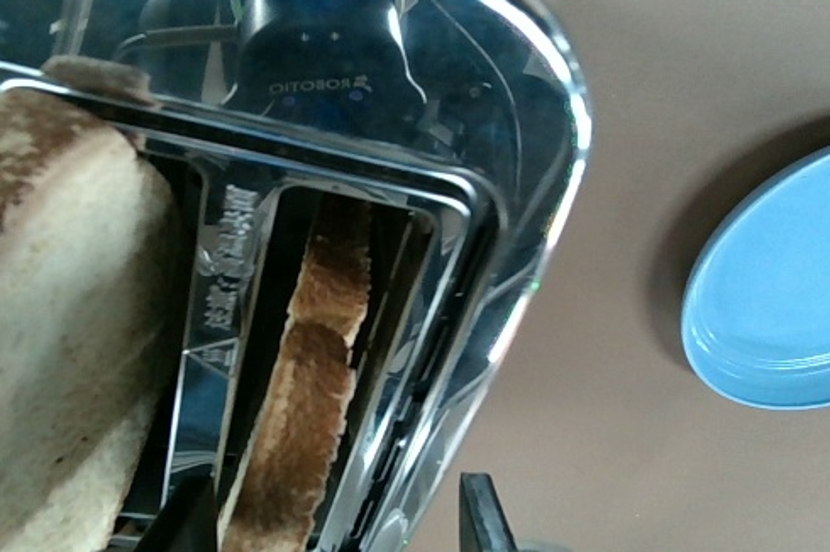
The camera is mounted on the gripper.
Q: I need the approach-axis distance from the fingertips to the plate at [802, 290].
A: 23.3 cm
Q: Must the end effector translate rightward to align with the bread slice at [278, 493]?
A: Nope
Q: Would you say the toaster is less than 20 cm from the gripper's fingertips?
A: Yep
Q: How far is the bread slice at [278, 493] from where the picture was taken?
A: 13.8 cm
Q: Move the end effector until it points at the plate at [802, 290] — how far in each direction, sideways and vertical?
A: Right 26.6 cm, up 2.1 cm
